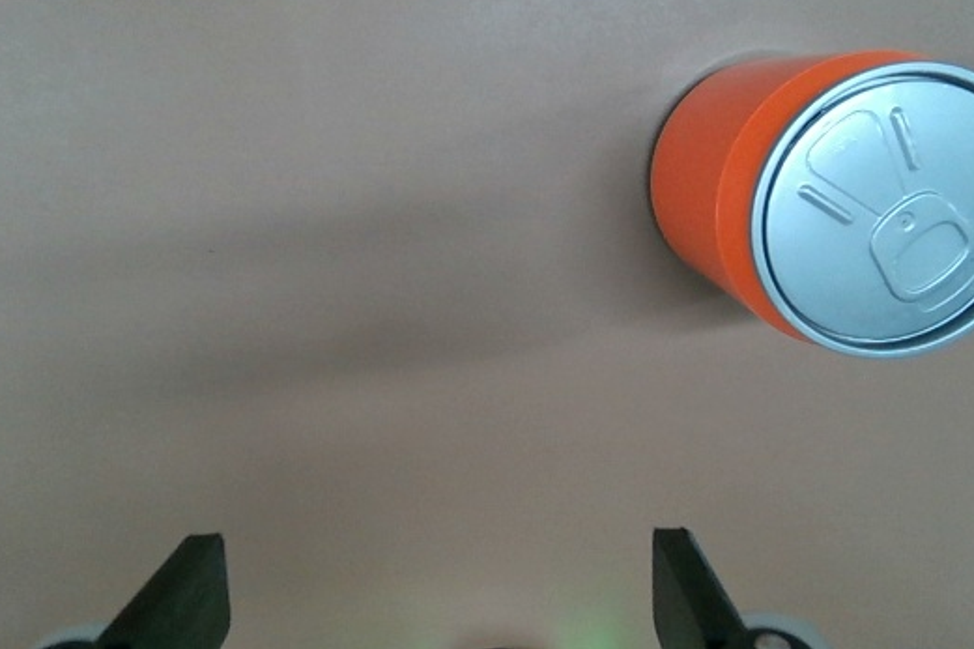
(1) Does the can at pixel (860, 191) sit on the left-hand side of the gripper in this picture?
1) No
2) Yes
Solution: 1)
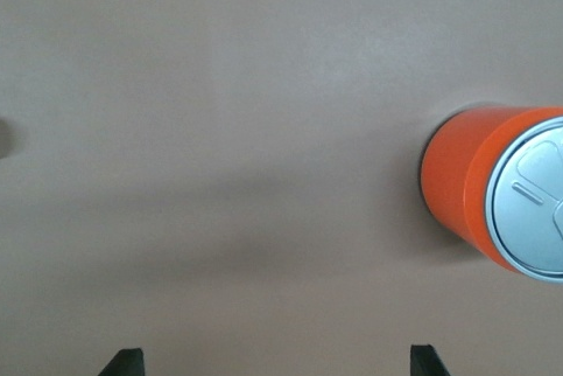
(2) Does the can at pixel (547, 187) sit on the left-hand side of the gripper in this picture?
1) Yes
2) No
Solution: 2)
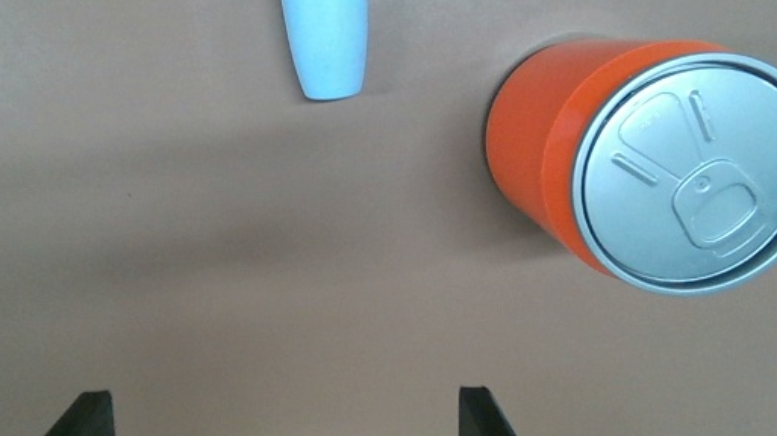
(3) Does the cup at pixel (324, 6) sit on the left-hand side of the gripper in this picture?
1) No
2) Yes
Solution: 1)
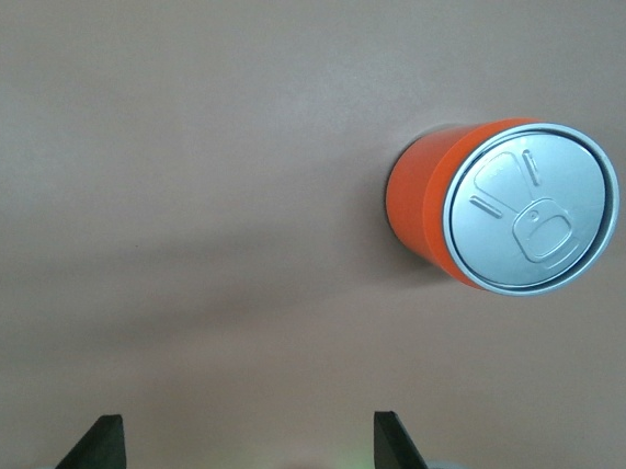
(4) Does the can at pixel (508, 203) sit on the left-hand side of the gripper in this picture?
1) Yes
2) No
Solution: 2)
